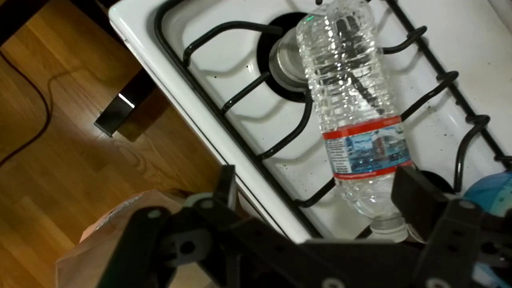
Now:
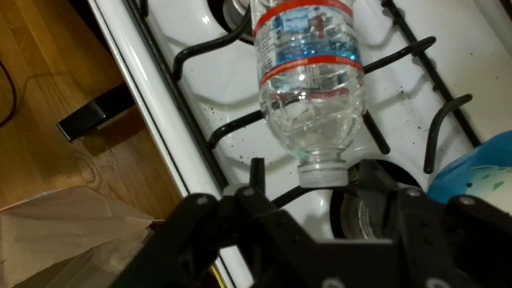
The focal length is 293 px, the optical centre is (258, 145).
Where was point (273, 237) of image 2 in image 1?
on the gripper
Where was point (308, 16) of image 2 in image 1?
[371, 139]
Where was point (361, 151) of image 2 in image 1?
hidden
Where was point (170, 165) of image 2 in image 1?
[265, 214]
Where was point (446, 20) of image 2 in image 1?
[465, 34]
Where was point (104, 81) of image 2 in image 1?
[118, 67]
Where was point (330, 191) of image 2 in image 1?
hidden
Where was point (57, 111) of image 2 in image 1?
[86, 107]
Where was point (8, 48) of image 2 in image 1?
[20, 54]
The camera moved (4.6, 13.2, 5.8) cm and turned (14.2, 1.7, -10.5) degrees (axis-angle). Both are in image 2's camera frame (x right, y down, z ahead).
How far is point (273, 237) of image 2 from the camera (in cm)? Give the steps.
In image 1: it moves with the camera, so can't triangulate
Estimated depth ~ 8.8 cm
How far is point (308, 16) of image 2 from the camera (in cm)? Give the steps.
In image 1: (371, 139)
Lens distortion: small
Corrected for the turn = (371, 139) rotated by (-14.2, -1.7, 10.5) degrees = (357, 233)
Disparity in y = 233 - 16 = 217 px
Pixels from centre = 233 - 145 = 88 px
Depth = (focal length * move down - pixels from centre * move ahead) / disparity = (293 * 13.2 - 88 * 5.8) / 217 = (3867.6 - 510.4) / 217 = 3357.2 / 217 = 15.5 cm
